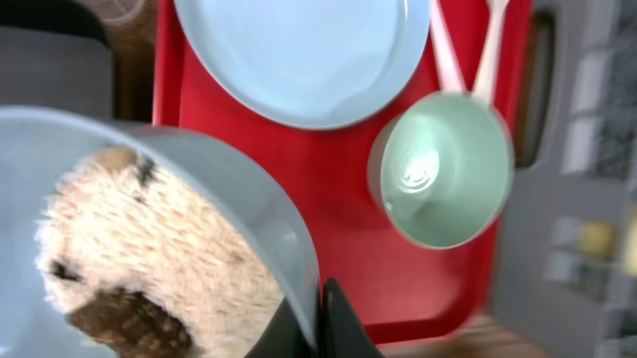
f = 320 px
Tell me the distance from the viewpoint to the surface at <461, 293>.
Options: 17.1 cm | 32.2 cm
32.2 cm
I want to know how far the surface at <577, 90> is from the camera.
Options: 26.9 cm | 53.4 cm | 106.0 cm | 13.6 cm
26.9 cm
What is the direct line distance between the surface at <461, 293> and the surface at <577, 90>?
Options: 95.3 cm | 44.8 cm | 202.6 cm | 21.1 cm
21.1 cm
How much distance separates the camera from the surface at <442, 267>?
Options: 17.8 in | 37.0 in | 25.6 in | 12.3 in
12.3 in
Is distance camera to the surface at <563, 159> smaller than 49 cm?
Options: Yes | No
Yes
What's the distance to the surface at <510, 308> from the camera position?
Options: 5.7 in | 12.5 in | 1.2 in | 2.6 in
12.5 in
